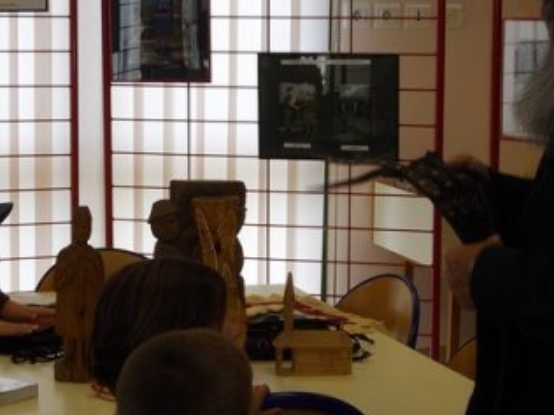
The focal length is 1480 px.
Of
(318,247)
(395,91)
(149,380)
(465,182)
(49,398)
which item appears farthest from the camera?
(318,247)

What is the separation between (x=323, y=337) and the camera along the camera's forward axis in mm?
3162

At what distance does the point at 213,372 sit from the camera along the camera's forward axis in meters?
1.81

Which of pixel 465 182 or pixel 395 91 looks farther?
pixel 395 91

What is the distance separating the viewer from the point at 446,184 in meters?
2.20

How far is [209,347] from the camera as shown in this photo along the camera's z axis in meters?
1.83

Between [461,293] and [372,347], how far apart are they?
1.31 metres

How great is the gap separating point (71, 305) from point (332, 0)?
10.4 ft

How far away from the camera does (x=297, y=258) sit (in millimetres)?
5921

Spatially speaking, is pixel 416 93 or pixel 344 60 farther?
pixel 416 93

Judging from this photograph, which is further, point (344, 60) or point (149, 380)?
point (344, 60)

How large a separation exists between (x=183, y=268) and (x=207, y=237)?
0.87 meters

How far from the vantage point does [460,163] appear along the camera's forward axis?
7.58 ft

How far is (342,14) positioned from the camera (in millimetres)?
5973

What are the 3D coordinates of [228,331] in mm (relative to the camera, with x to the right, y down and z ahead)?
(-98, 254, 3016)

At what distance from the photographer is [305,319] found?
3435 millimetres

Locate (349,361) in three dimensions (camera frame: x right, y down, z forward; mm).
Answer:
(155, 328, 3153)

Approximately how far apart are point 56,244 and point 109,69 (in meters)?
0.91

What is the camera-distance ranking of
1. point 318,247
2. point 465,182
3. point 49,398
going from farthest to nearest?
point 318,247
point 49,398
point 465,182

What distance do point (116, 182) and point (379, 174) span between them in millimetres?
3772

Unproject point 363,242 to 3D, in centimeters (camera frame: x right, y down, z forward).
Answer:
(36, 15, 614)

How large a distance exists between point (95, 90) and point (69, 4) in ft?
1.63

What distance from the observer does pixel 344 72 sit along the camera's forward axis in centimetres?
499
